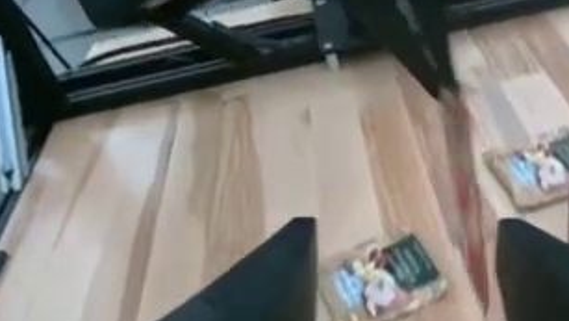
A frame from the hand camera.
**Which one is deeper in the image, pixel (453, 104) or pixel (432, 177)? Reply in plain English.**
Pixel (432, 177) is more distant.

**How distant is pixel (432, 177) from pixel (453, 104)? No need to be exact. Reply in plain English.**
About 26cm, straight-line.

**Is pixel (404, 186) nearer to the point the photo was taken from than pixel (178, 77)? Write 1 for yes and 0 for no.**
1

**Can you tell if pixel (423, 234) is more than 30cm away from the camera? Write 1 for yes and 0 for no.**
1

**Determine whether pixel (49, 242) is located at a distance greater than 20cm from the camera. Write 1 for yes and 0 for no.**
1

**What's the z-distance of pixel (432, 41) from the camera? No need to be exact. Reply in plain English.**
20cm or so.

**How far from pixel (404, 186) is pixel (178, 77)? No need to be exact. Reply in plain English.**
~30cm

